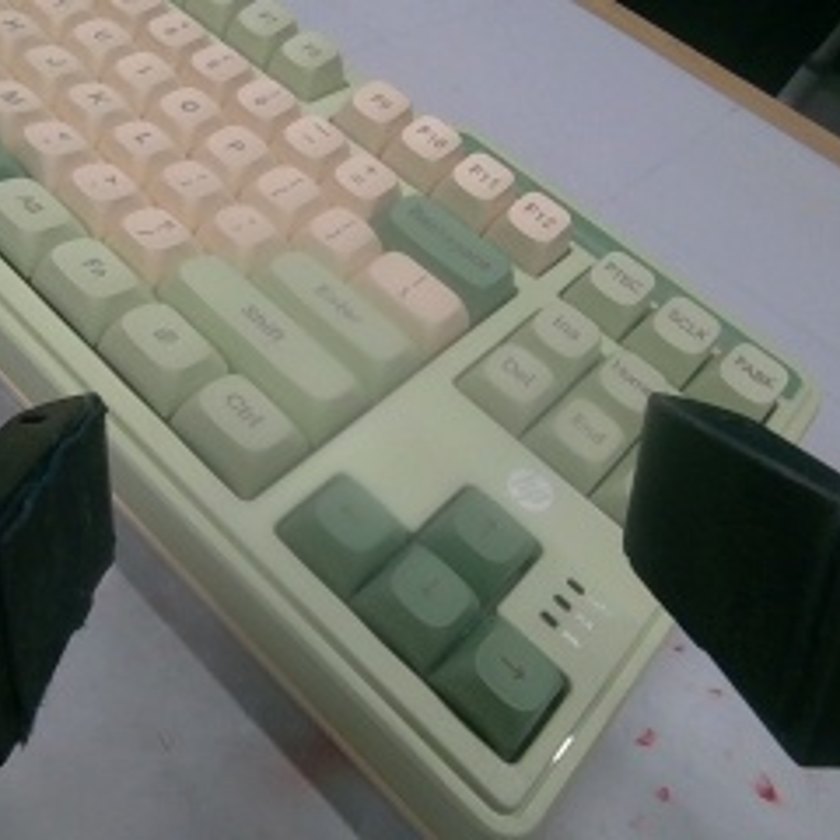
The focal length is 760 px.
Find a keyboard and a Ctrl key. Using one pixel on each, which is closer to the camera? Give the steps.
Keyboard: at (215, 239), depth ≈ 17.8 cm
Ctrl key: at (232, 425), depth ≈ 14.6 cm
Compare the depths: 14.6 < 17.8
Closer to the camera: Ctrl key
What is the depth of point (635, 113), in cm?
34.2
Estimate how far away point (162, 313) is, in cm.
15.8
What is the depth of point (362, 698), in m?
0.129
